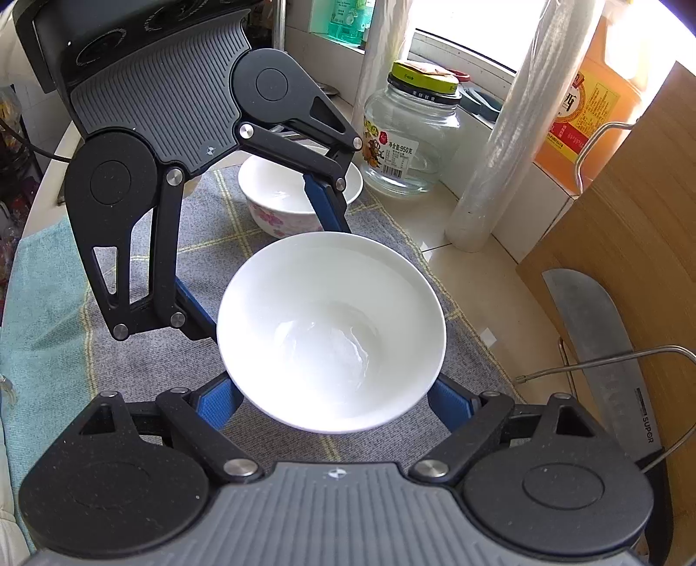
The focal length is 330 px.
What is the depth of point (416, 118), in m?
0.288
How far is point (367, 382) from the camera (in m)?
0.151
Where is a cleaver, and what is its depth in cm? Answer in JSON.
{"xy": [595, 348], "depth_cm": 18.0}
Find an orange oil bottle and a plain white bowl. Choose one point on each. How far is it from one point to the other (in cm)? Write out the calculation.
Orange oil bottle: pixel (583, 105), depth: about 19.6 cm
Plain white bowl: pixel (330, 331), depth: about 16.7 cm
Difference in the image plane: about 30.4 cm
Depth difference = 19.6 - 16.7 = 2.9 cm
Straight-line distance = sqrt(difference in the image plane^2 + depth difference^2) = sqrt(30.4^2 + 2.9^2) = 30.5 cm
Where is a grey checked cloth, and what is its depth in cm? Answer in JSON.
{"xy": [144, 344], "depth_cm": 21.2}
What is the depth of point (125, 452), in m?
0.052
